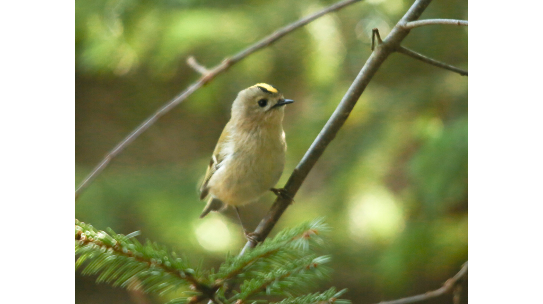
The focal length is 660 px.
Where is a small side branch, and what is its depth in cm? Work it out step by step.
Pixel: (430, 61)
Edges: (396, 48), (467, 74)
Span in pixels = √((467 − 396)² + (74 − 48)²) = 76 px
Actual span ≈ 4.0 cm
Depth = focal length × actual span ÷ span in pixels = 660 × 4.0 ÷ 76 = 34.7 cm
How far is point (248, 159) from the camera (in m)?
0.435
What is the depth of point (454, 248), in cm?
49.2
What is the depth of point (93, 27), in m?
0.508
